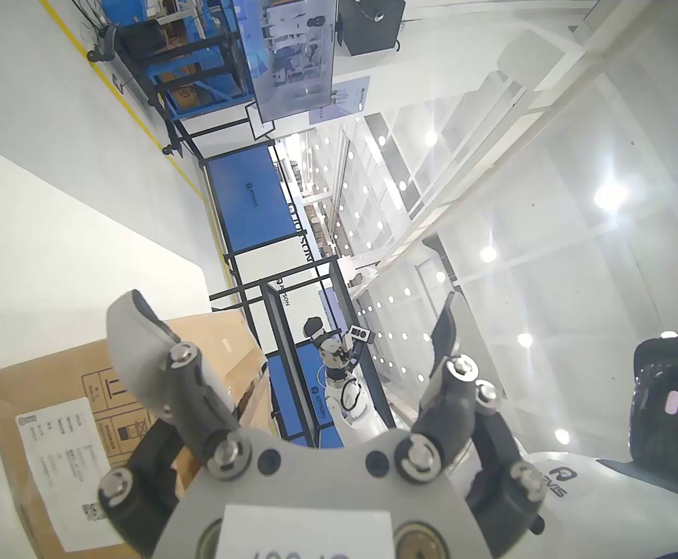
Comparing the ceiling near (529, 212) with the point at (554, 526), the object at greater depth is the ceiling near (529, 212).
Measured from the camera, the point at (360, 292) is 7.60 m away.
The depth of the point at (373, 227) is 6.98 m.
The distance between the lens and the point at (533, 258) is 4.18 m.
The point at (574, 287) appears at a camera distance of 3.70 m.
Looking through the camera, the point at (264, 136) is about 3.35 m away.
